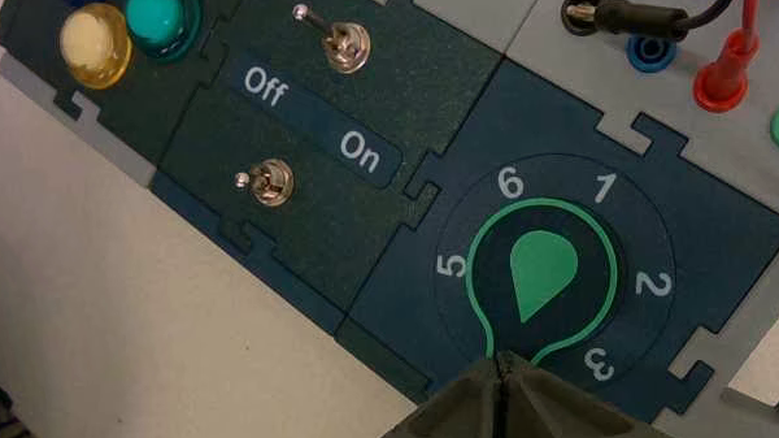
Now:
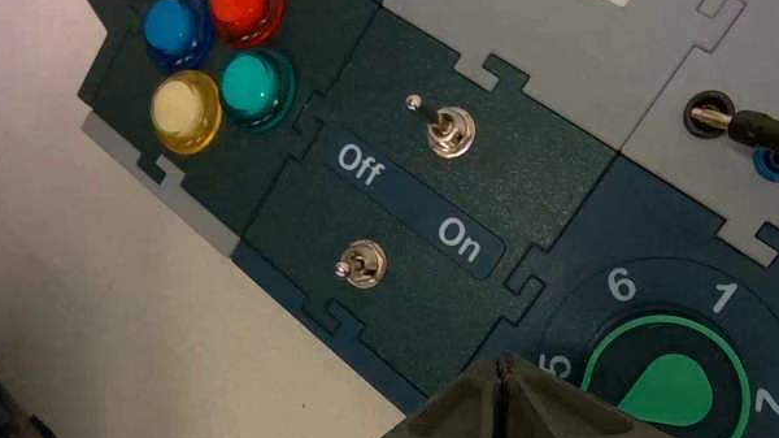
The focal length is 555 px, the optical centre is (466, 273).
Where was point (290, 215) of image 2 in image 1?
[201, 141]
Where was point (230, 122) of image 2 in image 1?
[140, 53]
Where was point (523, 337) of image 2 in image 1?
[422, 240]
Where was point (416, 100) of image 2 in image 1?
[303, 10]
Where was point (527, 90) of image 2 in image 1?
[417, 1]
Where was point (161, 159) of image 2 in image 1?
[76, 95]
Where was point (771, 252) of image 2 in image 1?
[646, 141]
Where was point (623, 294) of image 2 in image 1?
[512, 192]
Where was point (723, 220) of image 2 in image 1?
[601, 113]
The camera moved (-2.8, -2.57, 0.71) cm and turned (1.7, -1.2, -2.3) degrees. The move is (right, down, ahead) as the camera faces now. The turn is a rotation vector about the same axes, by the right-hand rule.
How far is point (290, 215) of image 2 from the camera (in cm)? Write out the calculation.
Same point in image 1: (201, 141)
Lens distortion: small
With the camera's turn undone = (201, 141) rotated by (-1.7, 1.2, 2.3) degrees = (222, 149)
Disparity in x = 222 - 290 = -68 px
Pixels from centre = 222 - 466 = -244 px
Depth = (focal length * move right - pixels from centre * move ahead) / disparity = (555 * (-2.8) - (-244) * 0.71) / (-68) = (-1554 - (-173.24)) / (-68) = -1380.76 / (-68) = 20.3 cm
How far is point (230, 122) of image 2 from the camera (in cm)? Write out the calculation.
Same point in image 1: (140, 53)
Lens distortion: small
With the camera's turn undone = (140, 53) rotated by (-1.7, 1.2, 2.3) degrees = (168, 62)
Disparity in x = 168 - 230 = -62 px
Pixels from centre = 168 - 466 = -298 px
Depth = (focal length * move right - pixels from centre * move ahead) / disparity = (555 * (-2.8) - (-298) * 0.71) / (-62) = (-1554 - (-211.58)) / (-62) = -1342.42 / (-62) = 21.7 cm
